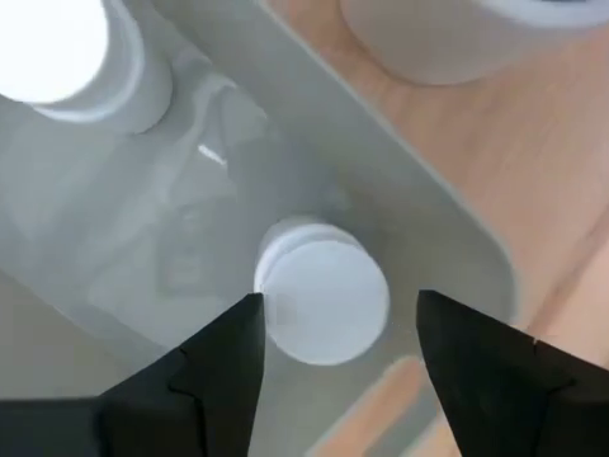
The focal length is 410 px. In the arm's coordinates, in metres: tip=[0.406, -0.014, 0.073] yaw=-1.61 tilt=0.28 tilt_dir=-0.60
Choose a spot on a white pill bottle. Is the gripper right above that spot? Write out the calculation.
White pill bottle: at (322, 295)
Spot straight below the gripper: (336, 302)
Error right in the picture ≈ -0.004 m
Error up in the picture ≈ 0.002 m
Picture right, in the arm's axes = (cos(yaw), sin(yaw)) = (cos(-1.61), sin(-1.61)) = (-0.039, -0.999)
Picture up, in the arm's axes = (-sin(yaw), cos(yaw)) = (0.999, -0.039)
Move = error right × picture right + error up × picture up = -0.004 × (-0.039, -0.999) + 0.002 × (0.999, -0.039) = (0.002, 0.004) m
Target = tip + move = (0.406, -0.014) + (0.002, 0.004) = (0.408, -0.010) m
Length of the move = √(0.002² + 0.004²) = 0.004 m
Lined up (within 0.02 m)? 0.004 < 0.02, so yes
